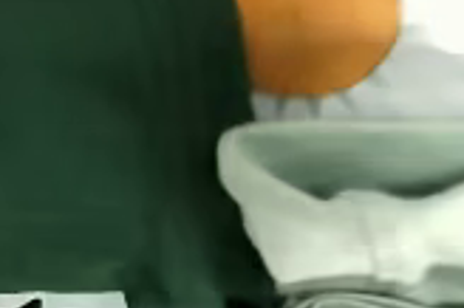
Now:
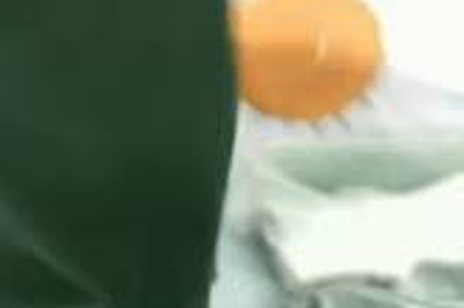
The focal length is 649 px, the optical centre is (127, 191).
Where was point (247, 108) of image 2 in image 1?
moved
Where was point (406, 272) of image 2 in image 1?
[412, 265]
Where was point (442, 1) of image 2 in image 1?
out of view
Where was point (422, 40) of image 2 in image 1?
out of view
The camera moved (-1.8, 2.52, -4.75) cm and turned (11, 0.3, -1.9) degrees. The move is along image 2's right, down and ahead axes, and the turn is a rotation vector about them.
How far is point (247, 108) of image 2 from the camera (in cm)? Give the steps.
In image 1: it moved, so can't triangulate
Depth: about 19.1 cm
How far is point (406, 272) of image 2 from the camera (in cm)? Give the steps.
In image 1: (412, 265)
Lens distortion: small
With the camera's turn undone = (412, 265) rotated by (-11, -0.3, 1.9) degrees = (415, 405)
Shift in y = 405 - 272 = 133 px
Pixels from centre = 405 - 191 = 214 px
Depth = (focal length * move down - pixels from centre * move ahead) / shift = (649 * 2.52 - 214 * (-4.75)) / 133 = (1635.48 - (-1016.5)) / 133 = 2651.98 / 133 = 19.9 cm
